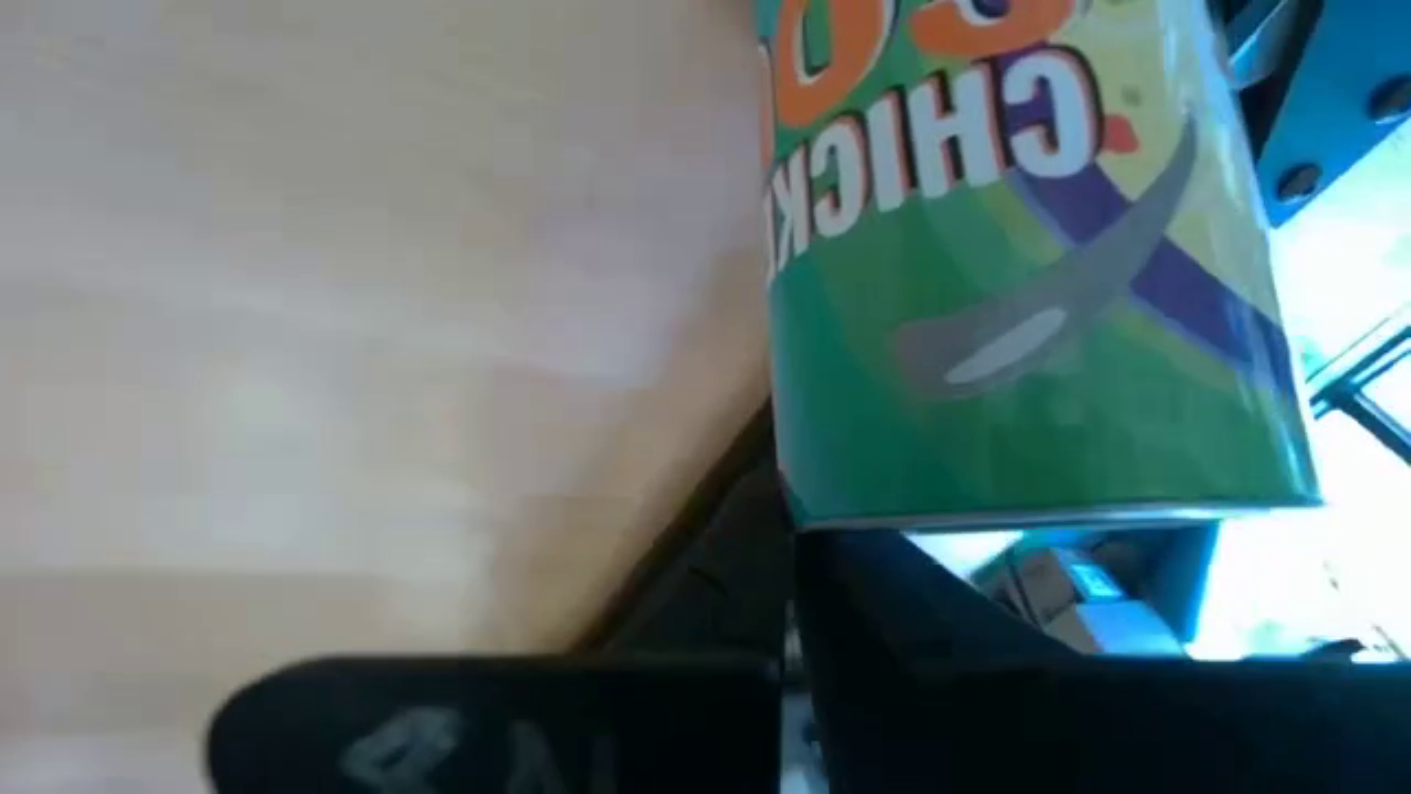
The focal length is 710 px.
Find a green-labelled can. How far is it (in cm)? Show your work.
Pixel: (1015, 263)
Edge pixels: (770, 270), (1269, 245)
Size in the image = √((1269 - 770)² + (270 - 245)²) = 500 px
True size ≈ 5.2 cm
Distance from the camera = focal length × true size / size in the image = 710 × 5.2 / 500 = 7.4 cm
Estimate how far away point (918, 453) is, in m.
0.070
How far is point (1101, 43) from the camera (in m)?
0.071
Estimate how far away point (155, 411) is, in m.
0.148
